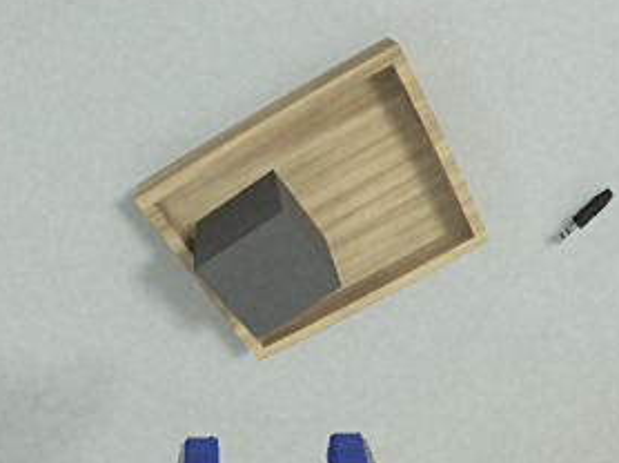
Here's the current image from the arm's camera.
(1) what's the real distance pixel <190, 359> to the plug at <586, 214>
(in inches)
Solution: Approx. 8.0 inches.
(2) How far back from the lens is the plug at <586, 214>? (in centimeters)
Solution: Approx. 27.4 centimeters.
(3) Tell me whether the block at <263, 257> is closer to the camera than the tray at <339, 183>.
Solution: Yes.
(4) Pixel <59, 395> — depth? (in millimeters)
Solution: Approx. 288 millimeters.
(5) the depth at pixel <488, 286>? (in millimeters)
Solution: Approx. 292 millimeters.
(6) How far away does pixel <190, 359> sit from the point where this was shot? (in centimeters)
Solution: Approx. 28.8 centimeters.
